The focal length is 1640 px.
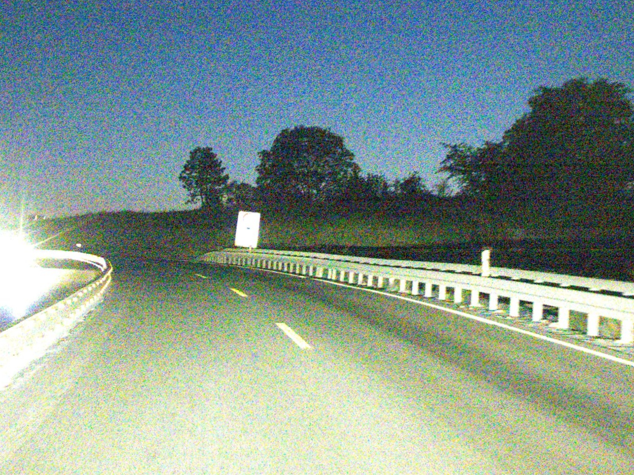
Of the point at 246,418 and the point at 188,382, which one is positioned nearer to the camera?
the point at 246,418

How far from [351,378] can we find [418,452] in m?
5.81

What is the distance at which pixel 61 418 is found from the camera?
13.3m

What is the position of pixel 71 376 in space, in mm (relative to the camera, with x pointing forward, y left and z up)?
(17251, 2594, -1458)

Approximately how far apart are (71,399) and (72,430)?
2357 millimetres

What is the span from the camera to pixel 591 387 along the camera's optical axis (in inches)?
673

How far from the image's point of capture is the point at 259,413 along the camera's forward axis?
1406 cm

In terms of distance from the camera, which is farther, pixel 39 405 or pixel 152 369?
pixel 152 369

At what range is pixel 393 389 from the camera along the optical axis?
16.3 m

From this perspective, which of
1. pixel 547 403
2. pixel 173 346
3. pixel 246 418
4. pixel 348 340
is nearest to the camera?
pixel 246 418

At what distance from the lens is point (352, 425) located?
13.2m

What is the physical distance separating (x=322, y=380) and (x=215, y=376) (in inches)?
45.1

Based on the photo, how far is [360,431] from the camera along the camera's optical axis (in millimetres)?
12845

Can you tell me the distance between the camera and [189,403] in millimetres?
14544

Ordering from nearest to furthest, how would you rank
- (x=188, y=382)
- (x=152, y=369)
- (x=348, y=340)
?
(x=188, y=382), (x=152, y=369), (x=348, y=340)

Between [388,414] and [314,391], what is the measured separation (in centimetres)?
193

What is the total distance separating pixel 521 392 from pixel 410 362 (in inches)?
132

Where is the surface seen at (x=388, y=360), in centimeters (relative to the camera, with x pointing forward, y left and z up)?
(2008, -87, -150)

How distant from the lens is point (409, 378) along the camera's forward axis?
697 inches

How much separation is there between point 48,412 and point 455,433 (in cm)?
349

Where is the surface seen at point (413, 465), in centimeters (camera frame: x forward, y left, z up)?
(1095, -64, -151)

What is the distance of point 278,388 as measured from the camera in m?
16.2

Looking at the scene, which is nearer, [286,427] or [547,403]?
[286,427]
